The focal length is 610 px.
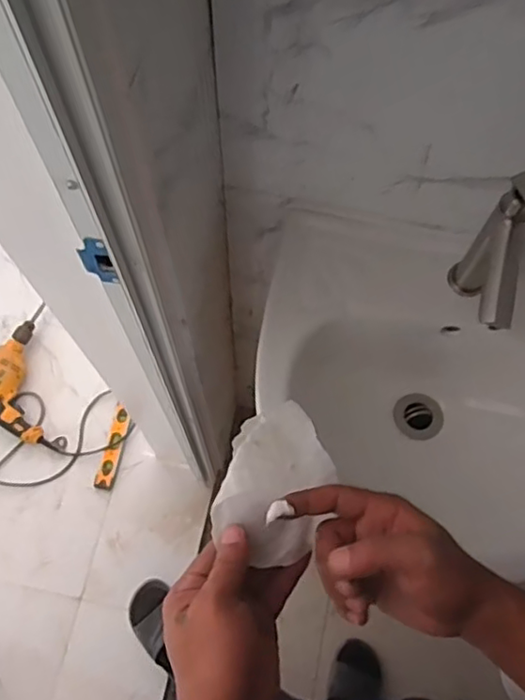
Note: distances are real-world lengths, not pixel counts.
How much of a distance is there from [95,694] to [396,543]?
119.2cm

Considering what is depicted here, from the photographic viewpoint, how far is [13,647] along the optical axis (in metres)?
1.32

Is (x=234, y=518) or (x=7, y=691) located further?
(x=7, y=691)

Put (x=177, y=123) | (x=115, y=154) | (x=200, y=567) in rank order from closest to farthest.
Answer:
1. (x=115, y=154)
2. (x=200, y=567)
3. (x=177, y=123)

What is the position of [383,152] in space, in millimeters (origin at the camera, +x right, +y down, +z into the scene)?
(118, -191, 602)

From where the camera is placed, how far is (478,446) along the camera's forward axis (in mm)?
730

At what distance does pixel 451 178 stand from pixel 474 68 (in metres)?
0.14

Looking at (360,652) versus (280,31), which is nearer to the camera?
(280,31)

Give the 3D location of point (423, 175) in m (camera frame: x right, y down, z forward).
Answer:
(0.161, -0.175, 0.620)

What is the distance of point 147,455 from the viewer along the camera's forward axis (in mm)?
1481

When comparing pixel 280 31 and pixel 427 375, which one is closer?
pixel 280 31

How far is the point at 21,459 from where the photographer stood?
4.829 ft

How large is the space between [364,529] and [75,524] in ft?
3.77

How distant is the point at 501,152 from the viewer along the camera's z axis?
1.864 feet

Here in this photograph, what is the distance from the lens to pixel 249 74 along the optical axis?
54.6 cm

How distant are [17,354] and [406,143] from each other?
1227mm

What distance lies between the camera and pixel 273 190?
2.241 ft

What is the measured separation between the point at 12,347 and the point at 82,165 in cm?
129.9

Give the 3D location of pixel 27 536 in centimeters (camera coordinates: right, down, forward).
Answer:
(-54.8, 43.7, 140.7)

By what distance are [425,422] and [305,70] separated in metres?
0.44

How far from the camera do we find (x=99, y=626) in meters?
1.34

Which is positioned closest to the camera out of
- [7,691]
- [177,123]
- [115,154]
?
[115,154]

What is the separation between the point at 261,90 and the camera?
559mm
